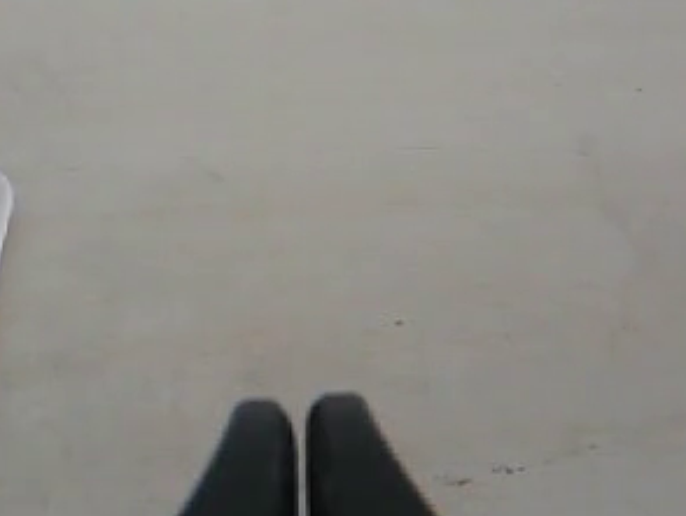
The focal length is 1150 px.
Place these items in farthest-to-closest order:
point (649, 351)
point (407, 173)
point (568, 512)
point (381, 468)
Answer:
point (407, 173)
point (649, 351)
point (568, 512)
point (381, 468)

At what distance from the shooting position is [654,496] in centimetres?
34.6

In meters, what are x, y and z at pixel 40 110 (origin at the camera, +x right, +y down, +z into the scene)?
(-0.145, -0.071, 0.544)

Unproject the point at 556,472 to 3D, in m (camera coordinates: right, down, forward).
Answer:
(0.064, 0.064, 0.354)

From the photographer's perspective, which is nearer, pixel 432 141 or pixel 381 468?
pixel 381 468

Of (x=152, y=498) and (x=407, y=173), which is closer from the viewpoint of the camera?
(x=152, y=498)

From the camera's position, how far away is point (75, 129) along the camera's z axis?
20.82 inches

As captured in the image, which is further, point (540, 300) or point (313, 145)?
point (313, 145)

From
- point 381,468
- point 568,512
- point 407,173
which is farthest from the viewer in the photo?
point 407,173

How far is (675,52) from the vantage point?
21.98 inches

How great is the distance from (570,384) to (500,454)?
39 mm

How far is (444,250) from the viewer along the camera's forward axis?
442mm

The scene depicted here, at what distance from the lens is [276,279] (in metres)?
0.43

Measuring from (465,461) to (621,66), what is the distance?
10.39 inches

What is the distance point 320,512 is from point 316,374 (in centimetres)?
29.7

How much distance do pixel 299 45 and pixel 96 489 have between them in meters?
0.30

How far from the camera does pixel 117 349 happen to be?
40.6 centimetres

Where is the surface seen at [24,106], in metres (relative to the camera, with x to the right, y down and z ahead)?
(-0.154, -0.073, 0.549)

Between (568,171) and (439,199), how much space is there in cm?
5.6

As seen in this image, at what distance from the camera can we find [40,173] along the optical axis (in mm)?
501

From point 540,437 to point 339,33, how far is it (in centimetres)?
29.5

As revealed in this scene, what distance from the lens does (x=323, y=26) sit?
60.2 centimetres

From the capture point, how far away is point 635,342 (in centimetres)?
39.7
